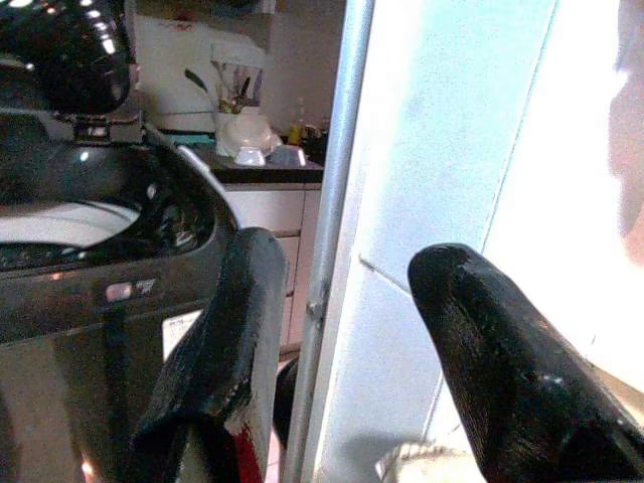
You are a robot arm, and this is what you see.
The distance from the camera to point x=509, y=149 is 24.0 cm.
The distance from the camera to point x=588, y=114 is 24.3 cm.
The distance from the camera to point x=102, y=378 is 36.8 cm.
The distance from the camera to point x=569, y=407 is 5.5 cm.
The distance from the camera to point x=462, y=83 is 26.5 cm.
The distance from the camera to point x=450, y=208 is 27.6 cm.
